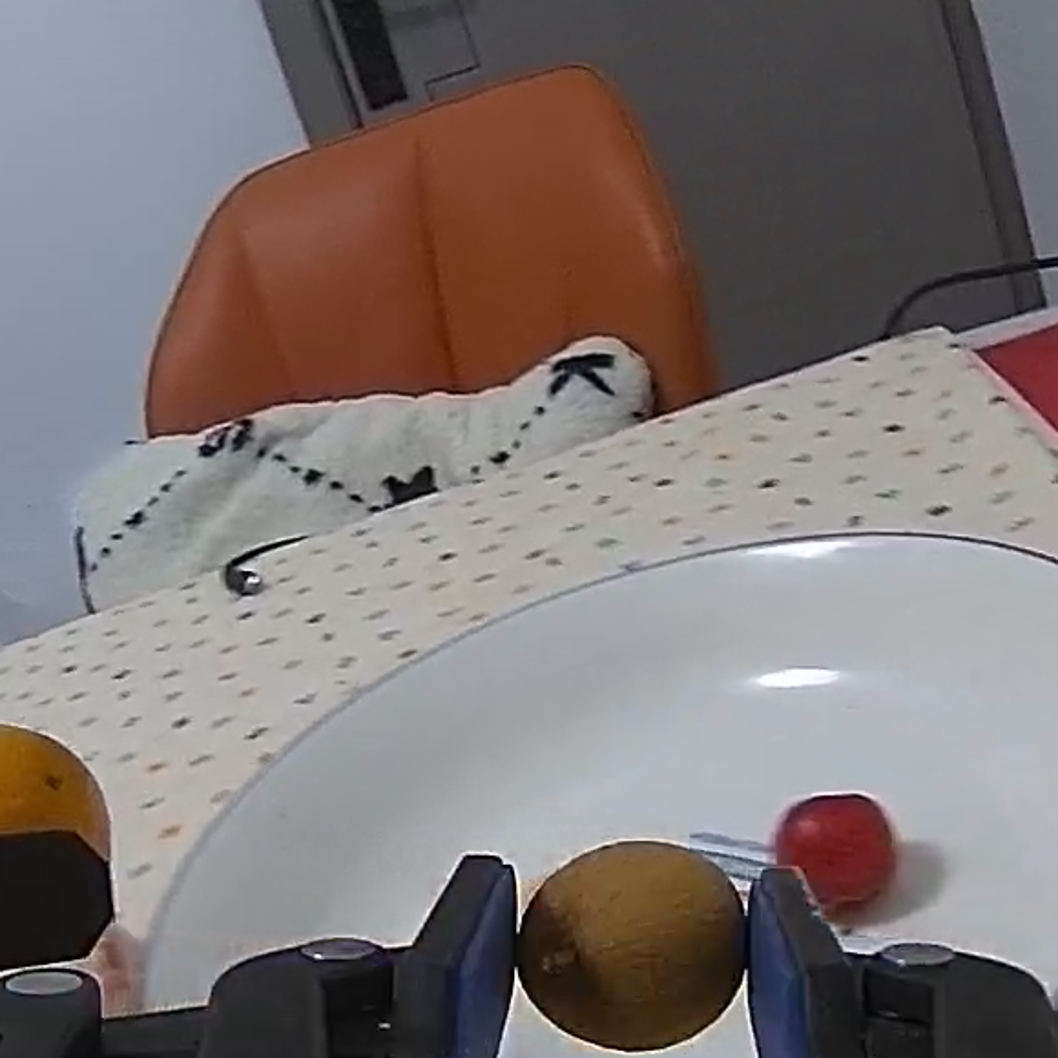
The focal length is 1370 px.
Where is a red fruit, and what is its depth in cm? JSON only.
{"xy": [840, 840], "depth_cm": 24.8}
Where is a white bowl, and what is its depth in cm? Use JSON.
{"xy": [1002, 699], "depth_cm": 28.0}
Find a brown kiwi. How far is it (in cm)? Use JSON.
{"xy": [637, 929], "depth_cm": 12.4}
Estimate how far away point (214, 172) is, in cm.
170.4
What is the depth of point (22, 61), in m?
1.612
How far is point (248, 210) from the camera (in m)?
1.069
